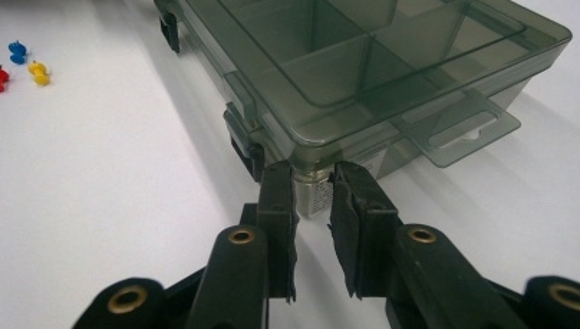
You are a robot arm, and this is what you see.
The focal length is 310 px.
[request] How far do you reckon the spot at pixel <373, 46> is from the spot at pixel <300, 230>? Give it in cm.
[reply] Approximately 8.4 cm
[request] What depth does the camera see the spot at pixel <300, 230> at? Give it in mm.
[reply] Approximately 127 mm
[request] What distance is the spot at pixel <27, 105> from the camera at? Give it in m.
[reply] Approximately 0.178 m
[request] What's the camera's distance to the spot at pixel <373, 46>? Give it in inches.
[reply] Approximately 5.3 in
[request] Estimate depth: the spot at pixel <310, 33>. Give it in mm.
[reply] Approximately 173 mm
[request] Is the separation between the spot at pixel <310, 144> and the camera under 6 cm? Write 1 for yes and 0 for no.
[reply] 0
